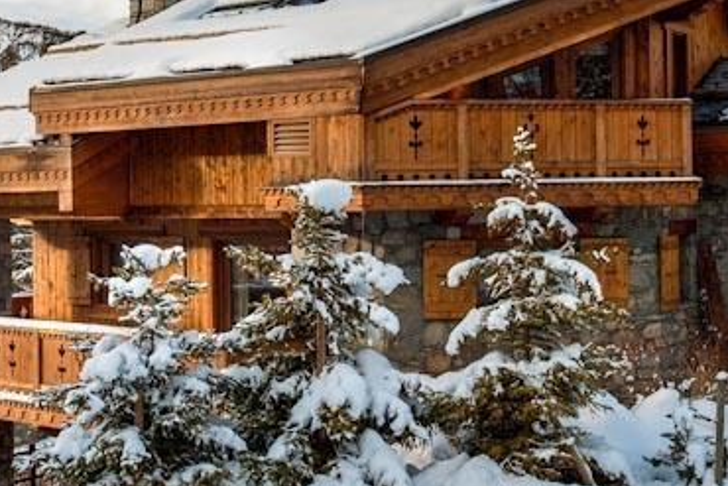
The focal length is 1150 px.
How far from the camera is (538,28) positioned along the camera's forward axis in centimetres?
1418

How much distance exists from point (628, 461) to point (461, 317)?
3063 millimetres

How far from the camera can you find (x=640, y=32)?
1601cm

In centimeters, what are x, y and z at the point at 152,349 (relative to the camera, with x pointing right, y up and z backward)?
(-171, -86, -939)

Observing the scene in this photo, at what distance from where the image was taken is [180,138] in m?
16.6

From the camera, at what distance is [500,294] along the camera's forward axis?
36.2 feet

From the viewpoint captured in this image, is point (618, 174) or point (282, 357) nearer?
point (282, 357)

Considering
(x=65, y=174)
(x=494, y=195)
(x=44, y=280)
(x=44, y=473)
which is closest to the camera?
(x=44, y=473)

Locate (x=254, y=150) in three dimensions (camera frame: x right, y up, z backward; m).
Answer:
(-1.51, 1.28, -15.94)

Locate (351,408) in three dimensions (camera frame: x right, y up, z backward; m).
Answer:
(-0.11, -1.45, -10.14)

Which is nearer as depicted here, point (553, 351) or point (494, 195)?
point (553, 351)

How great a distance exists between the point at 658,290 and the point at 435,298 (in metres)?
3.42

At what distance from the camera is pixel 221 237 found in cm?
1720

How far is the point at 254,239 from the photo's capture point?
55.6 feet

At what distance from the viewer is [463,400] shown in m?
10.8

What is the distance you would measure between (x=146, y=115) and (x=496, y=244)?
4780mm

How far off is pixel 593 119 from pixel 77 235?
8.68m

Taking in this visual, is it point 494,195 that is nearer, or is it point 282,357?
point 282,357

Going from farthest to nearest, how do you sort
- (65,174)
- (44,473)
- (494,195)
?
(65,174) → (494,195) → (44,473)

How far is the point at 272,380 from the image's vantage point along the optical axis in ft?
34.8

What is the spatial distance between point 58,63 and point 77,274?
11.3 feet

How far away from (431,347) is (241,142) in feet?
13.6

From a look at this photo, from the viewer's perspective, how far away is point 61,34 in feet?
123
